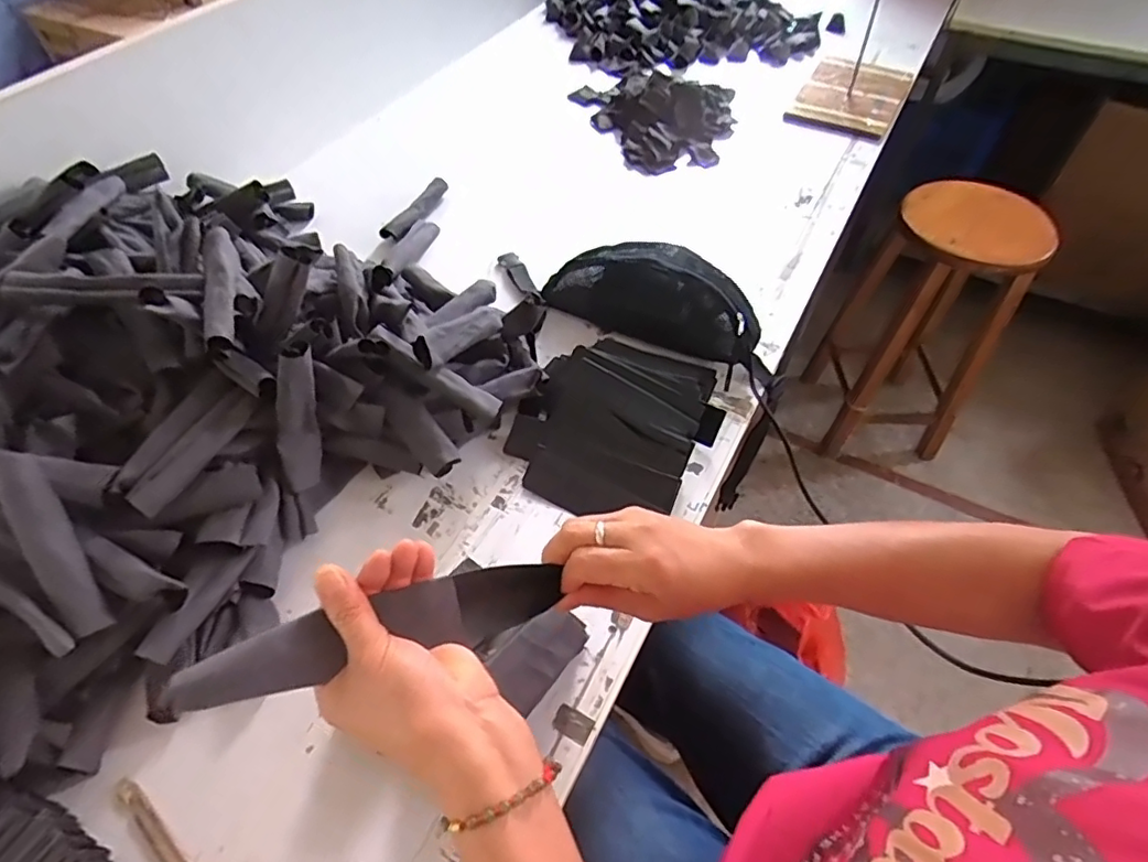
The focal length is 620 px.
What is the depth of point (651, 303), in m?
0.743
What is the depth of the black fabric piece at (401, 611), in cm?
35.9
